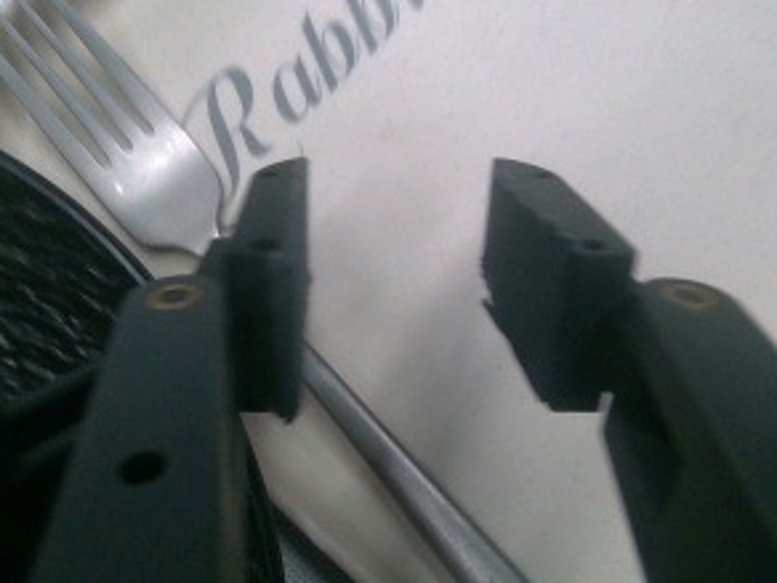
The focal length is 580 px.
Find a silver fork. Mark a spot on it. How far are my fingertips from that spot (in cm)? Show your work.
Where the fingertips would meet: pixel (387, 238), depth ~ 10.8 cm
Silver fork: pixel (147, 174), depth ~ 12.6 cm
Forward = object depth - fingertip depth = 12.6 - 10.8 = 1.8 cm
Right of the fingertips ~ -5.2 cm
Down from the fingertips ~ -1.5 cm
Total distance = sqrt(forward**2 + right**2 + down**2) = sqrt(1.8**2 + (-5.2)**2 + (-1.5)**2) = 5.7 cm
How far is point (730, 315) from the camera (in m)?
0.07
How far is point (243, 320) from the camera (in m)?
0.08
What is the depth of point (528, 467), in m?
0.13
